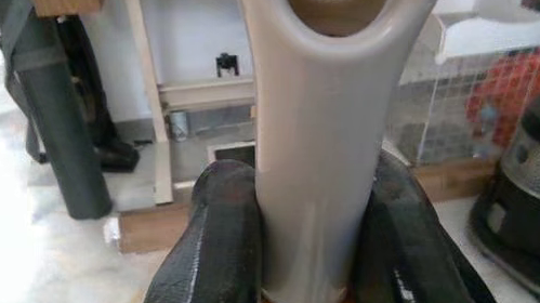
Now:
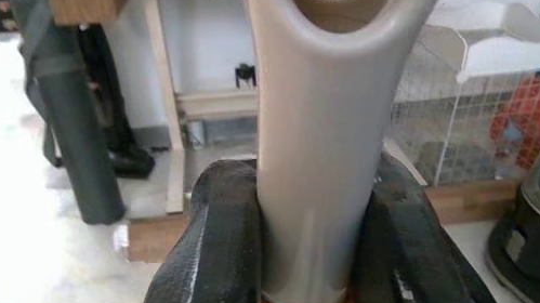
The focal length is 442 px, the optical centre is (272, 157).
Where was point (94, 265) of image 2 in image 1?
[86, 259]
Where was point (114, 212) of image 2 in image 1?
[101, 206]
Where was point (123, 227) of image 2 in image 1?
[114, 220]
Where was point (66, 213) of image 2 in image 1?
[53, 210]
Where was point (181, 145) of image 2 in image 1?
[165, 137]
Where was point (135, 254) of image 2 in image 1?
[127, 246]
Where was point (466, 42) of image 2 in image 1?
[443, 25]
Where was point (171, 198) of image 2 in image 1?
[159, 190]
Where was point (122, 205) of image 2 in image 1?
[109, 198]
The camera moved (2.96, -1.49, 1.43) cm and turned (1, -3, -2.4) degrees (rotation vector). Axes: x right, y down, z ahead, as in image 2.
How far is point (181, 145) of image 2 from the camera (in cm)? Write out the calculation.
Same point in image 1: (165, 137)
Lens distortion: small
Corrected for the turn = (165, 137) rotated by (-1, 3, 2.4) degrees = (190, 141)
Disparity in x = 190 - 181 = 9 px, too small to triangulate
Depth by eye ~ 147.5 cm
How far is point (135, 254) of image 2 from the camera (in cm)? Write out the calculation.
Same point in image 1: (127, 246)
Lens distortion: small
Corrected for the turn = (127, 246) rotated by (-1, 3, 2.4) degrees = (148, 247)
Disparity in x = 148 - 135 = 13 px
Pixels from centre = 148 - 272 = -124 px
Depth = (focal length * move right - pixels from centre * move ahead) / disparity = (442 * 2.96 - (-124) * 1.43) / 13 = (1308.32 - (-177.32)) / 13 = 1485.64 / 13 = 114.3 cm
